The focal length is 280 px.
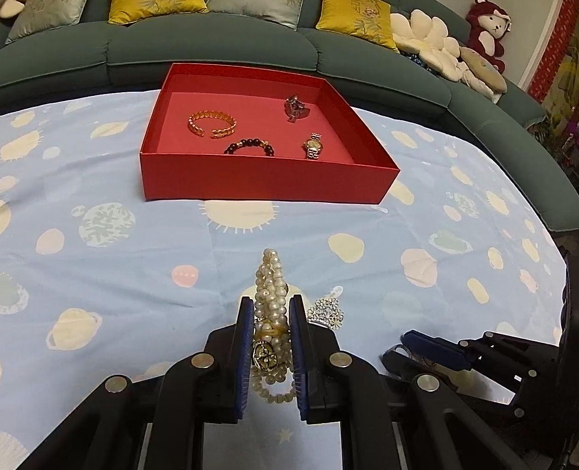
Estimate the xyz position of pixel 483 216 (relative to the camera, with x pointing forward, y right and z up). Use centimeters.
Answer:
(36.1, 29.8, 2.8)

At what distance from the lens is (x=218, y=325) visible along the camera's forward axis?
0.176 meters

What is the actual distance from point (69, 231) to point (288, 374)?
0.206m

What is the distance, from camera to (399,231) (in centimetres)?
28.3

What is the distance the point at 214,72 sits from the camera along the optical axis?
1.169 ft

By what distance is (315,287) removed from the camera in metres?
0.214

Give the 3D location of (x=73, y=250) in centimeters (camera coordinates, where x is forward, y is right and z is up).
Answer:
(17.6, -16.9, -1.2)

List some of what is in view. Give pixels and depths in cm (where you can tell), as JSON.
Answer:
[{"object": "red box", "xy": [267, 182], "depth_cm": 24.3}, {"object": "watch", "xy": [312, 146], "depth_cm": 33.1}, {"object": "pearls", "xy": [271, 290], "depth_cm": 13.2}, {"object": "gold bangle", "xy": [211, 124]}, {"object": "bench", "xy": [88, 276], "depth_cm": 16.8}, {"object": "dark bead bracelet", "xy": [250, 147]}]

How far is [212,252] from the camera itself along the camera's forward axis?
21.1cm

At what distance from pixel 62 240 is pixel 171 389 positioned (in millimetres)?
195

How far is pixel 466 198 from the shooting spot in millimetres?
378

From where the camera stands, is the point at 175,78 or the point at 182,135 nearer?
the point at 182,135

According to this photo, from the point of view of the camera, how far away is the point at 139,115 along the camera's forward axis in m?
0.307

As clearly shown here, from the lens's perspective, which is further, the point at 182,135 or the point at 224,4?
the point at 224,4

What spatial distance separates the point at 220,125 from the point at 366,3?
1.325 m

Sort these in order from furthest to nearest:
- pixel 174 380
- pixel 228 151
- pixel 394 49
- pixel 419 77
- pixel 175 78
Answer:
pixel 394 49 → pixel 419 77 → pixel 175 78 → pixel 228 151 → pixel 174 380

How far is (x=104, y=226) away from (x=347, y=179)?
22.0 cm

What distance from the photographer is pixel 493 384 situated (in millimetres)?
188
